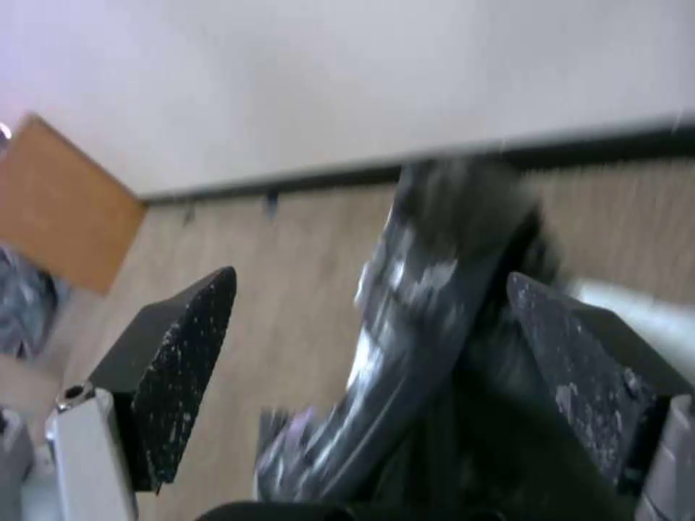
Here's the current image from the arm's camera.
front-most of the spot at (648, 304), the spot at (351, 279) - The spot at (648, 304)
the spot at (351, 279) / the spot at (214, 499) distance - 41.8 cm
the spot at (214, 499) distance to camera - 68.1 cm
